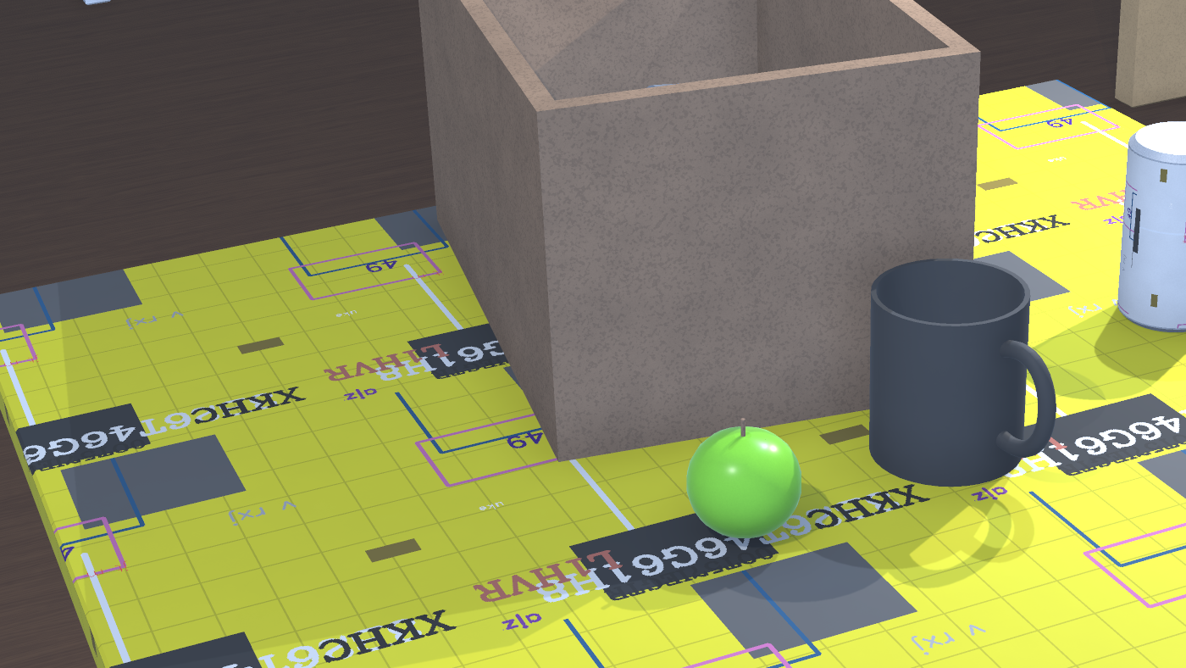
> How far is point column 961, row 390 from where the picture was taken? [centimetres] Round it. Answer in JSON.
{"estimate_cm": 121}
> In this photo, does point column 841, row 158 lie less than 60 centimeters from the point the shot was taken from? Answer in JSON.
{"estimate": false}
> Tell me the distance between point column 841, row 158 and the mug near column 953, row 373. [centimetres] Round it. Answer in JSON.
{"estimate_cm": 14}
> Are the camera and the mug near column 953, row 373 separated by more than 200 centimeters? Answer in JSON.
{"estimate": false}
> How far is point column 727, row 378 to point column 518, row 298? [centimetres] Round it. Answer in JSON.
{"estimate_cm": 14}
